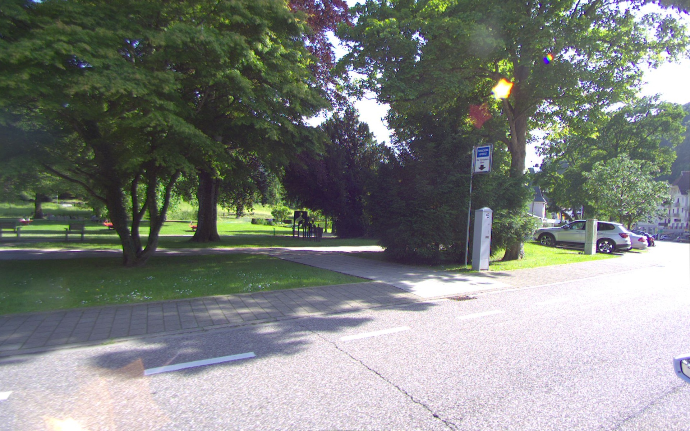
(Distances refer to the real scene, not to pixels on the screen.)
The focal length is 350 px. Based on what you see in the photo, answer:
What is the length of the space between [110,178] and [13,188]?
3.08 m

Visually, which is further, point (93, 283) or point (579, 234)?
point (579, 234)

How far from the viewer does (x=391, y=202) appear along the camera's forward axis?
1140 centimetres

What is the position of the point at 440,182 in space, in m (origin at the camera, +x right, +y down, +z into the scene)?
(2.79, -1.03, 10.57)

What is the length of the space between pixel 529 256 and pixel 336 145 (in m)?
23.0

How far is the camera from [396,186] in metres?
11.6

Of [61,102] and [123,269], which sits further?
[123,269]

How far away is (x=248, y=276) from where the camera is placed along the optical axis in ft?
25.6

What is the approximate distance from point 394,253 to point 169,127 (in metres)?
7.72

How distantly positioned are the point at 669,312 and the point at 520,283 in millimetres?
2704

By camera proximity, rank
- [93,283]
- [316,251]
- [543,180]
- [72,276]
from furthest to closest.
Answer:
[543,180] > [316,251] > [72,276] > [93,283]

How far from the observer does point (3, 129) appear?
6480 mm

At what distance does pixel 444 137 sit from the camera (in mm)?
10906

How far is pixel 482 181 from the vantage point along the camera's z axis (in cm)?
1085

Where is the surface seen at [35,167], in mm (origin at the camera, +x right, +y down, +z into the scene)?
(-5551, -859, 6283)

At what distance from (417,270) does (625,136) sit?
5405cm

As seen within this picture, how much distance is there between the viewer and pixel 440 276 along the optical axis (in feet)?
28.1

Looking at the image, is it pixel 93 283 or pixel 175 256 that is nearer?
pixel 93 283

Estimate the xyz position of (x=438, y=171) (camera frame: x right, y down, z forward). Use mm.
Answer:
(2860, -1425, 11142)

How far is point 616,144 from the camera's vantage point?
48.4 meters

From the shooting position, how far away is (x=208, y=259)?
11.3m

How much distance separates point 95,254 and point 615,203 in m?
32.0

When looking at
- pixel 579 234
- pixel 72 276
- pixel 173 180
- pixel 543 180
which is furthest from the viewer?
pixel 543 180
